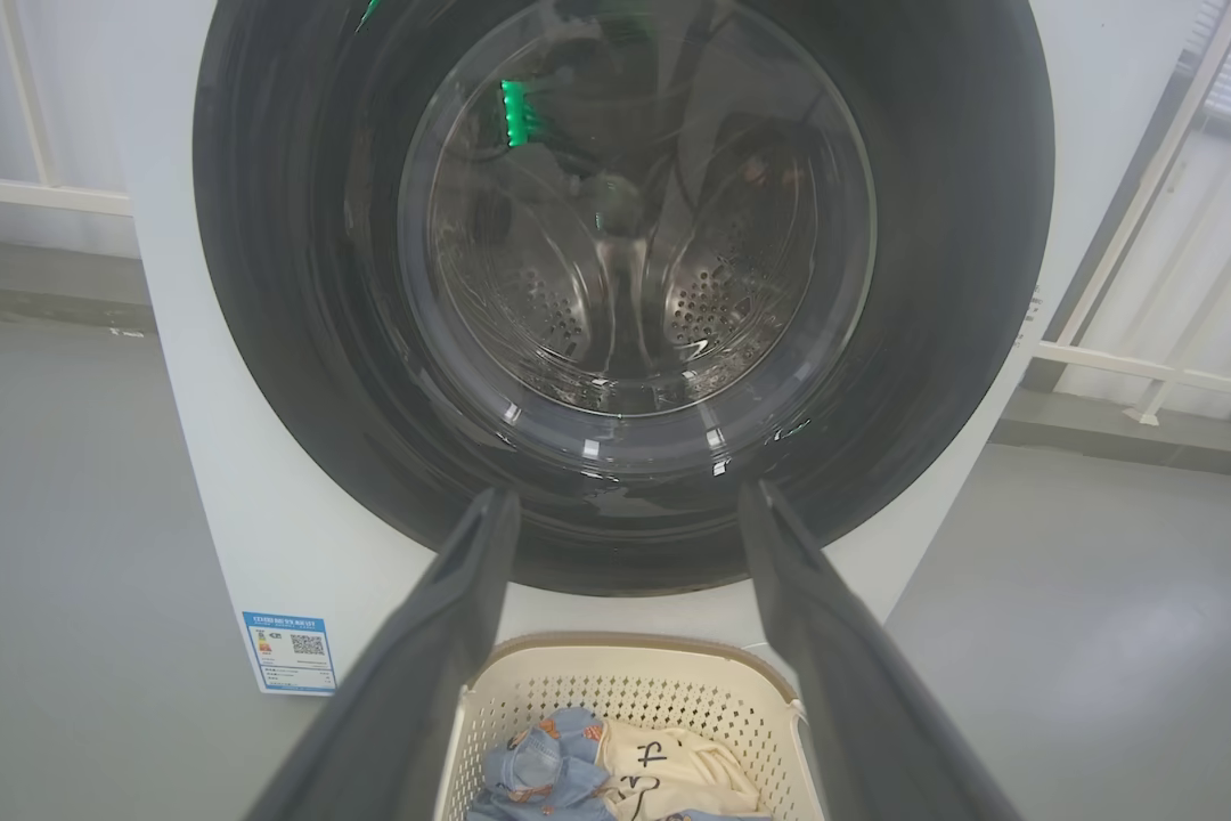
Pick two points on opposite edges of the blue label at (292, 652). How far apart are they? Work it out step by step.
True size ~ 7.2 cm
Endpoints: (251, 652), (331, 652)
Size in the image = 331 - 251 = 80 px
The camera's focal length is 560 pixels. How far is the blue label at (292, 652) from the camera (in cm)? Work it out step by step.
Depth = focal length * true size / size in the image = 560 * 7.2 / 80 = 50.4 cm
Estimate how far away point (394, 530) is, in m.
0.43
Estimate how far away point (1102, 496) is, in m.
1.21
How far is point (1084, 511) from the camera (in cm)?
114.6
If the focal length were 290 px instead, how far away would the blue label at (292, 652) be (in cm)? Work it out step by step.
Depth = focal length * true size / size in the image = 290 * 7.2 / 80 = 26.1 cm
